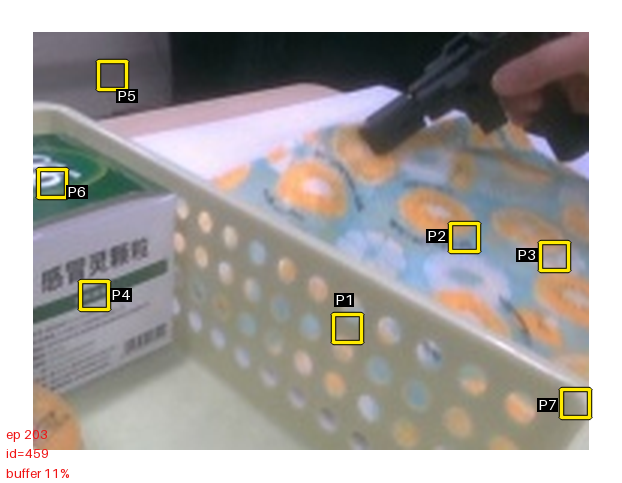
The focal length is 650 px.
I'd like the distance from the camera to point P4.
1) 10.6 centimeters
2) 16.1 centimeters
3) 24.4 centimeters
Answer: 3
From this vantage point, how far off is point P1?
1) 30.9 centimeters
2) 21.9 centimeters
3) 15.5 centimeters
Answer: 2
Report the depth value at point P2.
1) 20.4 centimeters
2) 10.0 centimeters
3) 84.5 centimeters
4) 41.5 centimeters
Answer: 4
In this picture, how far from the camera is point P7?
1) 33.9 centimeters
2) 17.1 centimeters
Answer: 2
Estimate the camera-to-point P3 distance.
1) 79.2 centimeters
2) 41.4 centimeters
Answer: 2
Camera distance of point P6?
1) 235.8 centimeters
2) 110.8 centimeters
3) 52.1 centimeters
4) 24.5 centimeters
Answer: 4
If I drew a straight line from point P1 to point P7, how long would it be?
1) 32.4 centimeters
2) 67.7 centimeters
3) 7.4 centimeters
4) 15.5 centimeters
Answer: 3
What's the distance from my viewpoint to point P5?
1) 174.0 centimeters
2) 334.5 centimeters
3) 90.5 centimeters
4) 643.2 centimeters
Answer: 1
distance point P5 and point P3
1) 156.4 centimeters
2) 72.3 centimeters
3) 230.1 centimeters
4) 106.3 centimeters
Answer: 1
